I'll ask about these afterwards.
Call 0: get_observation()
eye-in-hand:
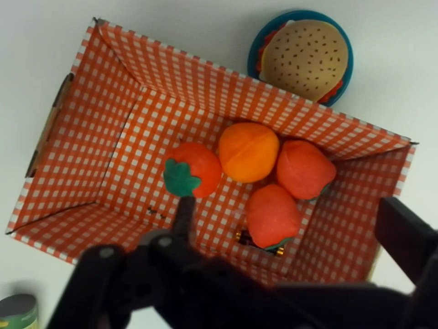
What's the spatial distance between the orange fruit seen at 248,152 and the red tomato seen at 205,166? 4.1 cm
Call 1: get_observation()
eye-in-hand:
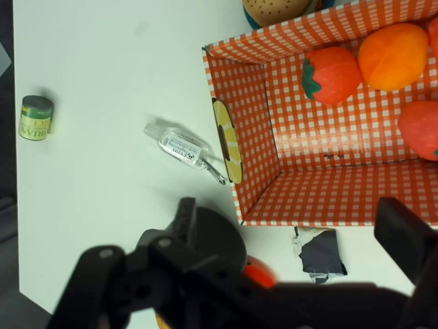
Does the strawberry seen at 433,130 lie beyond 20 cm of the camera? Yes
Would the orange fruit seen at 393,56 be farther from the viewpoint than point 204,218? No
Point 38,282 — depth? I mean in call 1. 75.3 cm
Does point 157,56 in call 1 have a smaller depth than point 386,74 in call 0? No
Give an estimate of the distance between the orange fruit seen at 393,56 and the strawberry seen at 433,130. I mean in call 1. 7.2 cm
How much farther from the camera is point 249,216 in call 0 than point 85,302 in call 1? 21.8 cm
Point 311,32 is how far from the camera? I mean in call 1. 29.1 cm
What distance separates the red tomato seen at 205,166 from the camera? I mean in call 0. 29.5 cm
